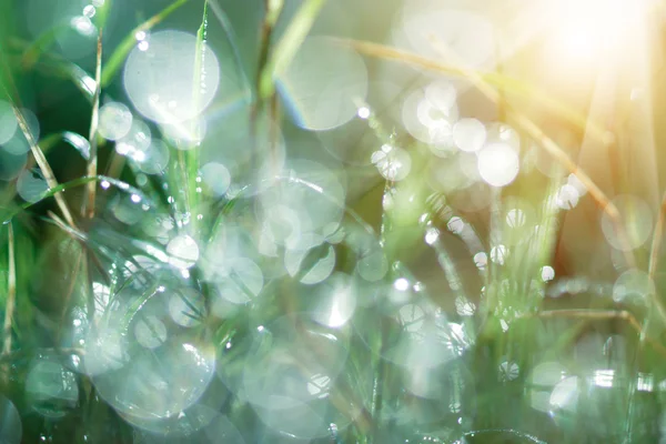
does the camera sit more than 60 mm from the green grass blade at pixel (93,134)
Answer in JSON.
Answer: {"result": true}
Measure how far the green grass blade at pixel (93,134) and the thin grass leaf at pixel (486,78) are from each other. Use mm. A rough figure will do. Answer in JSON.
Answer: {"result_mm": 46}
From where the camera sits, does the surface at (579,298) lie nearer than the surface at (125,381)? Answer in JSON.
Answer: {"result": false}
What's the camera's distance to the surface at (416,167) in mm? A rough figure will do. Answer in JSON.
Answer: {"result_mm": 97}
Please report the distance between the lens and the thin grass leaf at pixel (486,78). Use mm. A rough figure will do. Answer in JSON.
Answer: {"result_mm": 100}
